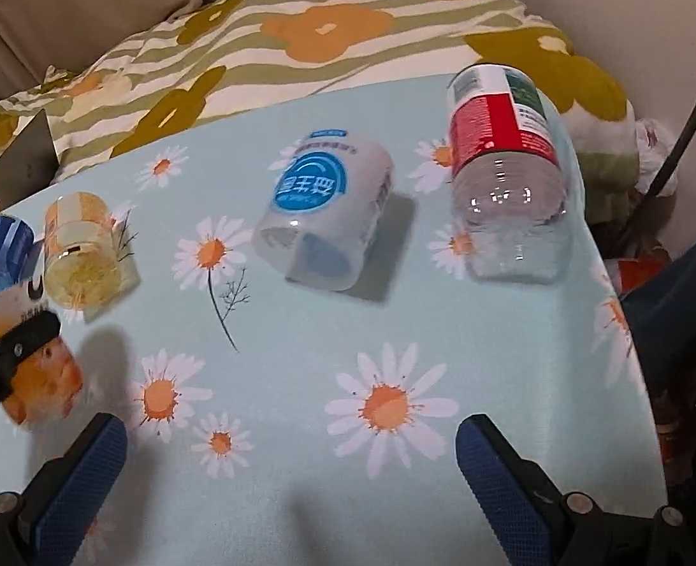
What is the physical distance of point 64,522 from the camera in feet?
0.188

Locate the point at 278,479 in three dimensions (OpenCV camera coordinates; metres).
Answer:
(-0.032, 0.099, 0.177)

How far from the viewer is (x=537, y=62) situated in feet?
1.291

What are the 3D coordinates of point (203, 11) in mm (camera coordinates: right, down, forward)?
(-444, -940, 1030)

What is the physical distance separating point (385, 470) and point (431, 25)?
81.0 centimetres

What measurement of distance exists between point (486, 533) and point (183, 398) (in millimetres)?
182

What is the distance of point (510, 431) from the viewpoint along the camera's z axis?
0.548 feet

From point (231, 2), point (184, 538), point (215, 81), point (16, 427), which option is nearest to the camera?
point (184, 538)

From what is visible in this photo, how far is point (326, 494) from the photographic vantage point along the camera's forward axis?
170mm

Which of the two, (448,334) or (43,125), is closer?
(448,334)

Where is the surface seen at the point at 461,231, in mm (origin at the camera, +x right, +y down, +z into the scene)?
(68, -31, 226)

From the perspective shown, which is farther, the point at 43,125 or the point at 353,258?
the point at 43,125

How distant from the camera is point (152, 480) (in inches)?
7.30

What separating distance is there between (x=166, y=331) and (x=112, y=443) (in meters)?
0.157

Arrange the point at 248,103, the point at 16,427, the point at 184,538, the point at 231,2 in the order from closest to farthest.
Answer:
the point at 184,538
the point at 16,427
the point at 248,103
the point at 231,2

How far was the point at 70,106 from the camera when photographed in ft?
2.853

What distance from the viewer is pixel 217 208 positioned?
0.277m

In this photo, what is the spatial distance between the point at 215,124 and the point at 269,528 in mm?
335

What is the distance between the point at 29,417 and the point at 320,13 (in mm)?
984

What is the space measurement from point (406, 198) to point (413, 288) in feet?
0.213

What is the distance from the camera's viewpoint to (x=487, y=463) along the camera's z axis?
9.2 cm

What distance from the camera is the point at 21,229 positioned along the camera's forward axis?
0.297m

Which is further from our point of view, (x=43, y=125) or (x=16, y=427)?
(x=43, y=125)
